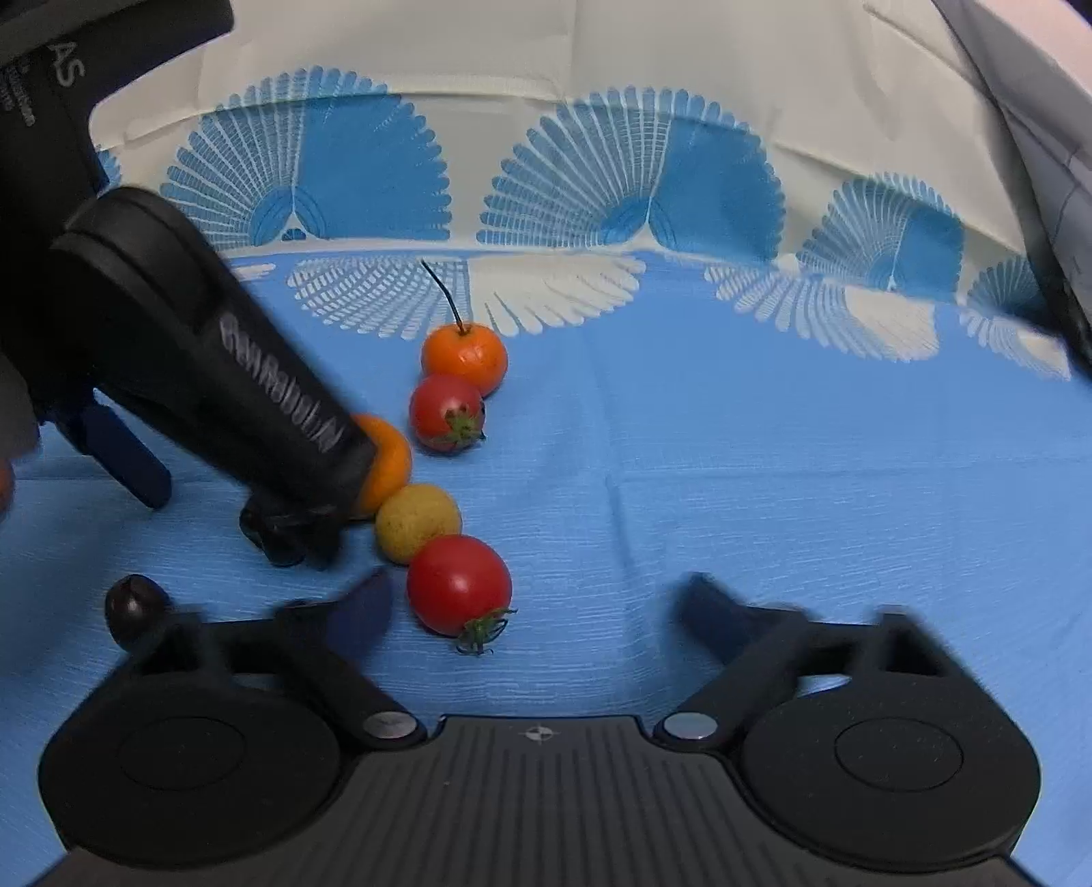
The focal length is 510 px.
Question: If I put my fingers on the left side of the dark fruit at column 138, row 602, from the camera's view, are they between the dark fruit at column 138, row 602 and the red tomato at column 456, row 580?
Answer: no

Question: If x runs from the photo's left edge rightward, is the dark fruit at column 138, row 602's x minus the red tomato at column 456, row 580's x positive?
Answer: no

